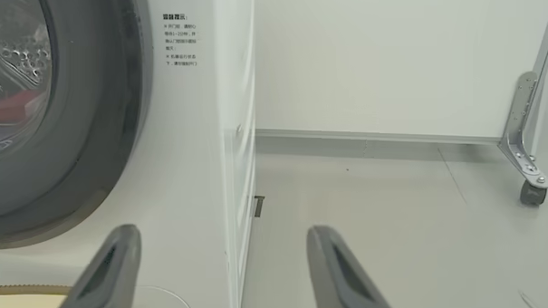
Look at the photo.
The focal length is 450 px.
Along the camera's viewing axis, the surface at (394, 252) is 33.4 in out.
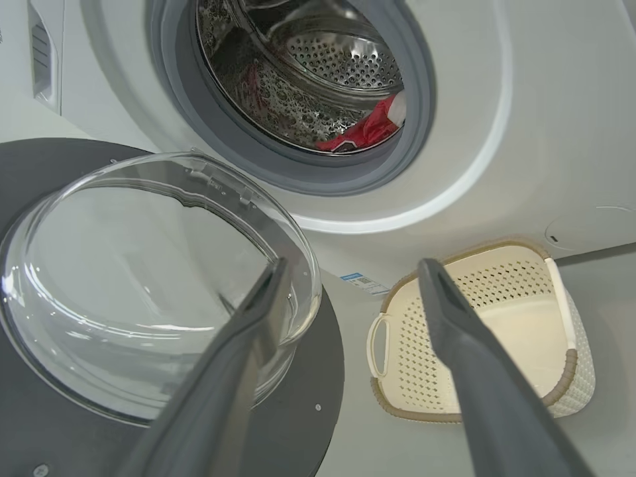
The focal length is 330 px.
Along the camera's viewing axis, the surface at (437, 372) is 21.1 in out.
